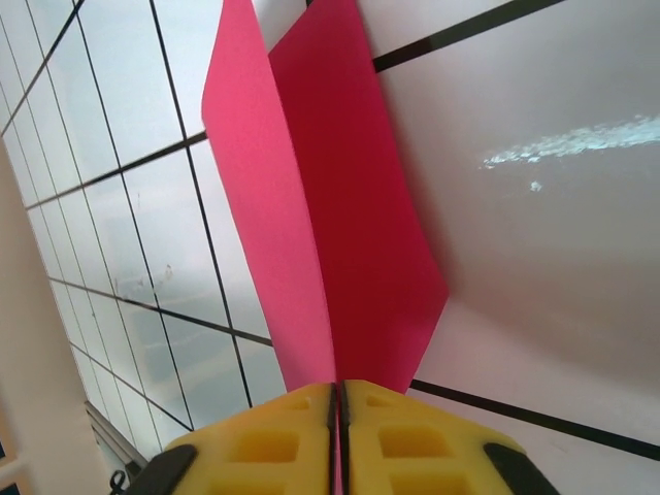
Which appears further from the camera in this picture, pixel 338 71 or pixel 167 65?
pixel 167 65

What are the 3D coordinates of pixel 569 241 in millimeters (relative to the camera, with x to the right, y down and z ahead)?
(54, -2, 91)

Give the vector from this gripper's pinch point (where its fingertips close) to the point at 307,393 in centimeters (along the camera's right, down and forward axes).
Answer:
(-0.6, -0.6, -1.1)

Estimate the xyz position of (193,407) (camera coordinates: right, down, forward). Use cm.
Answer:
(-10.0, 11.4, 29.7)

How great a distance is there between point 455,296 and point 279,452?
0.220 feet

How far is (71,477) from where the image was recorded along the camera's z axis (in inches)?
25.18

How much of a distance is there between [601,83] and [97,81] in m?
0.28

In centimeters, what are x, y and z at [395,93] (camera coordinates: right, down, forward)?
(1.8, -4.4, 11.2)

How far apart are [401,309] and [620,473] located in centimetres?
6.4

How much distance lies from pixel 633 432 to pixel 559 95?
0.08 metres

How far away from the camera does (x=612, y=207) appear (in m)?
0.08

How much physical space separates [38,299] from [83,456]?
0.27 m

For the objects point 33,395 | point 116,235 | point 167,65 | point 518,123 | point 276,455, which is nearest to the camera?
point 276,455

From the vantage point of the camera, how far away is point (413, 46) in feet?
0.34

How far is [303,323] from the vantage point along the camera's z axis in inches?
5.82

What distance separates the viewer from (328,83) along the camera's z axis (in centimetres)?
11.3

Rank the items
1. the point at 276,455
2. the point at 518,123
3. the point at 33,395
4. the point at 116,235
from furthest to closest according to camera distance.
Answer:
1. the point at 33,395
2. the point at 116,235
3. the point at 518,123
4. the point at 276,455

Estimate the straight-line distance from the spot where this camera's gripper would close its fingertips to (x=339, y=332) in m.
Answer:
0.03

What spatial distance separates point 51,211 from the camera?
1.499 feet

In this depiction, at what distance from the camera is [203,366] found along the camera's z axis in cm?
26.1

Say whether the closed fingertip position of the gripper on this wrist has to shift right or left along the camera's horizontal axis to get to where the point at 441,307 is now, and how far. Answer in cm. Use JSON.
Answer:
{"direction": "right", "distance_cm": 3.0}

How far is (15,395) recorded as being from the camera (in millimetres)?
587

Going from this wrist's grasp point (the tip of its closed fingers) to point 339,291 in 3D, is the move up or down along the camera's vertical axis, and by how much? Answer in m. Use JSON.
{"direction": "up", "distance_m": 0.023}

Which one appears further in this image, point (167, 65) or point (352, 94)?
point (167, 65)

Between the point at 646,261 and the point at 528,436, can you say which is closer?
the point at 646,261

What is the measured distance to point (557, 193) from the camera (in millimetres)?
90

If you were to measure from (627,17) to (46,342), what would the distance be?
2.428 ft
